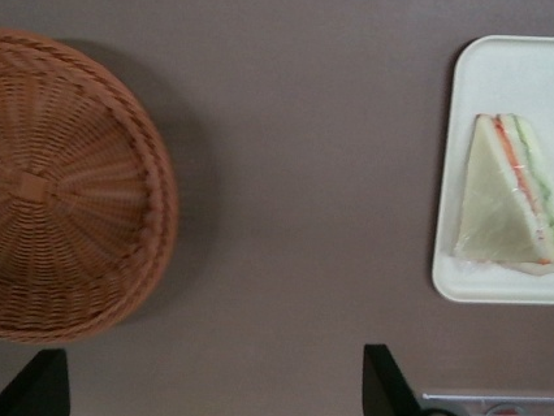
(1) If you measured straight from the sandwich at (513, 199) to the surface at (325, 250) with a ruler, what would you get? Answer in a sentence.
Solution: As the crow flies, the sandwich at (513, 199) to the surface at (325, 250) is 18.4 cm.
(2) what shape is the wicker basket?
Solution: round, like a shallow bowl
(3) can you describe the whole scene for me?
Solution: it's a view looking down at a plain grey-brown surface, with an empty woven basket on the left and a white tray holding a wrapped sandwich on the right. both are partly cut off by the edges of the photo. two black gripper fingers poke in from the bottom, and part of something clear and shiny shows in the bottom right corner.
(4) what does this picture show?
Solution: a brown wicker basket and a wrapped sandwich on a white tray, seen from above on a plain grey-brown surface.
